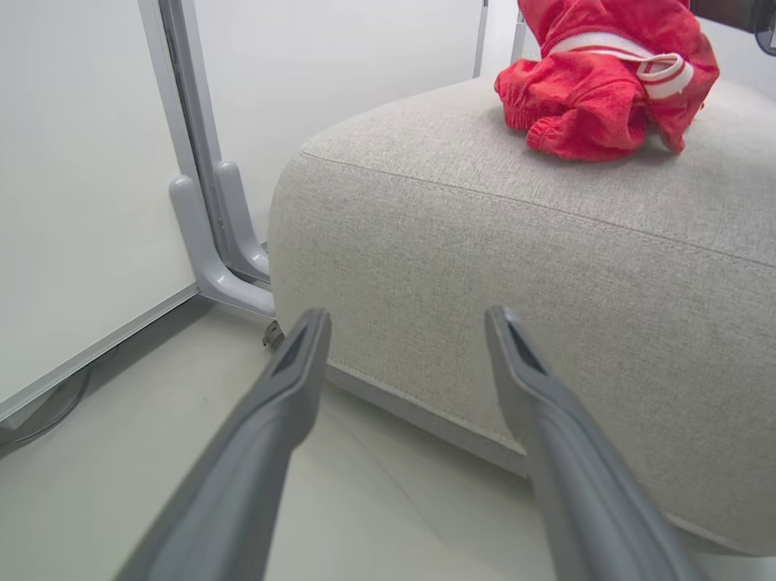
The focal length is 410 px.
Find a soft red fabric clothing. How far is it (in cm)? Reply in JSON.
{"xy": [596, 93], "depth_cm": 26.6}
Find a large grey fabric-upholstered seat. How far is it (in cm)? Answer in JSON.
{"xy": [596, 294], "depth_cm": 27.3}
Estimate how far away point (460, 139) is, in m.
0.348
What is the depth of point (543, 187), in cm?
29.5
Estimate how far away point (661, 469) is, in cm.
29.9
